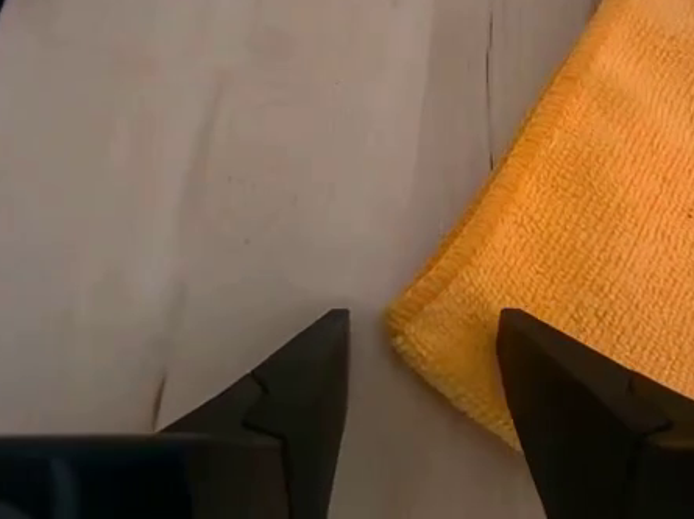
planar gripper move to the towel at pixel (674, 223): 6 cm to the right; 1 cm up
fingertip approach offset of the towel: 3 cm
